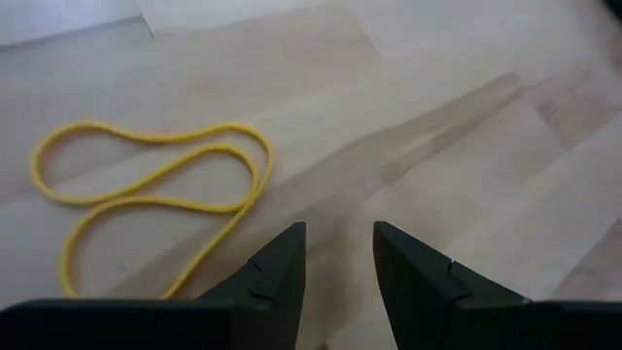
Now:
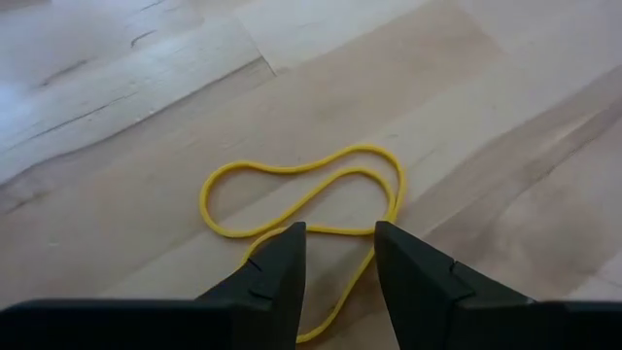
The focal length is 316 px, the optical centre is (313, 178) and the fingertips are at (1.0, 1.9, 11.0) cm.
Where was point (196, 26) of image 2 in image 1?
out of view
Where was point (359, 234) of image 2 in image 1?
[218, 211]
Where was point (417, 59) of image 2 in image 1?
[303, 53]
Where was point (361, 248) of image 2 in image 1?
[217, 225]
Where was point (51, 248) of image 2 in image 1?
out of view
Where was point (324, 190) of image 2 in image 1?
[185, 164]
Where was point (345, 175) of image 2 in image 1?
[211, 152]
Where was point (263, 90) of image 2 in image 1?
[137, 51]
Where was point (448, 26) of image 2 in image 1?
[338, 28]
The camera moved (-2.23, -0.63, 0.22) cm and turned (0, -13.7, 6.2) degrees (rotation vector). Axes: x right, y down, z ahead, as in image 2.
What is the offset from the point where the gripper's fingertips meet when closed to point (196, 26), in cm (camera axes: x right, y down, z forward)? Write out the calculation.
In image 1: out of view, so can't triangulate
Depth by eye ≈ 14.5 cm
Right of the camera = (x - centre x) · depth / focal length = (196 - 313) · 14.5 / 316 = -5.4 cm
Down from the camera = (y - centre y) · depth / focal length = (26 - 178) · 14.5 / 316 = -7.0 cm
Offset = (right, down, depth) - fingertips = (-5.4, -7.0, 14.5) - (1.0, 1.9, 11.0) = (-6.4, -8.9, 3.5) cm
Is that point where the fingertips would close? no
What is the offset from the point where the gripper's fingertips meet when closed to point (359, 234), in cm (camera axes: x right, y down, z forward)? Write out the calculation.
In image 1: (218, 211)
Lens distortion: small
Without the rotation = (218, 211) rotated by (0, 13.7, -6.2) degrees = (300, 215)
Parallax in x = 300 - 359 = -59 px
Pixels from centre = 300 - 313 = -13 px
Depth = (focal length · move right - pixels from centre · move ahead) / parallax = (316 · (-2.23) - (-13) · 0.22) / (-59) = (-704.68 - (-2.86)) / (-59) = -701.82 / (-59) = 11.9 cm
Right of the camera = (x - centre x) · depth / focal length = (359 - 313) · 11.9 / 316 = 1.7 cm
Down from the camera = (y - centre y) · depth / focal length = (234 - 178) · 11.9 / 316 = 2.1 cm
Offset = (right, down, depth) - fingertips = (1.7, 2.1, 11.9) - (1.0, 1.9, 11.0) = (0.7, 0.2, 0.9) cm
Is that point where the fingertips would close? maybe
